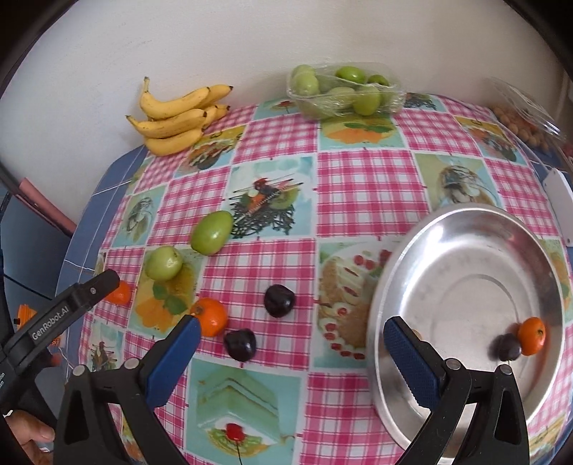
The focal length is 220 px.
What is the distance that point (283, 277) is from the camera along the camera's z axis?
0.21m

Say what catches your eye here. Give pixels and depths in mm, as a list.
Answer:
- bowl [462, 258]: 166 mm

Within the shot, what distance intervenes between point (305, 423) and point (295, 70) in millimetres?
465

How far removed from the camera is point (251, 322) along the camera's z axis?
0.20 m

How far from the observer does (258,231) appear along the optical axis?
0.778 feet

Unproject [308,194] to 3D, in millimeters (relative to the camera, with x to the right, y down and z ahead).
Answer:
(20, -64, 241)

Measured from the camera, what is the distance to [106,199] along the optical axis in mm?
407

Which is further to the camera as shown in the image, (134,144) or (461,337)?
(134,144)

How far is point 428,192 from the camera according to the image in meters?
0.20

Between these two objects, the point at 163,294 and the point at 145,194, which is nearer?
the point at 163,294

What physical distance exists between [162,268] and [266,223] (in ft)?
0.42

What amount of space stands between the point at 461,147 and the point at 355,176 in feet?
0.60

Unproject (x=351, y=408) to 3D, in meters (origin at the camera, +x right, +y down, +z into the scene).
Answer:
(0.050, 0.128, 0.142)

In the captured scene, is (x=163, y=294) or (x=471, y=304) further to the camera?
(x=163, y=294)

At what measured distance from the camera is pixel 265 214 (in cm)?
24.6

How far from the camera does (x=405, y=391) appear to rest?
135 millimetres

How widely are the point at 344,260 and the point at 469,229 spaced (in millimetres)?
134

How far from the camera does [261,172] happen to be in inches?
10.79
